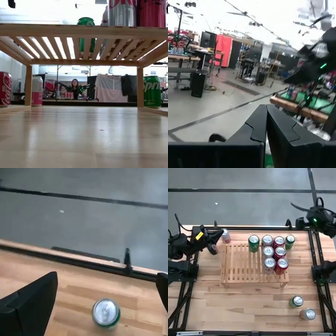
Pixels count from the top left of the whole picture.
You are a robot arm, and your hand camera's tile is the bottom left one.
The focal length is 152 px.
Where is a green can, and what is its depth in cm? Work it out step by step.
Location: (106, 311)
Edge pixels: (92, 313), (120, 313)
Size in pixels = 120 - 92 = 28 px
True size ≈ 6.1 cm
Depth = focal length × true size / size in pixels = 152 × 6.1 / 28 = 33.1 cm
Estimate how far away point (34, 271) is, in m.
0.527
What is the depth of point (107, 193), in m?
1.998
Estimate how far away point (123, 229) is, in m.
1.655
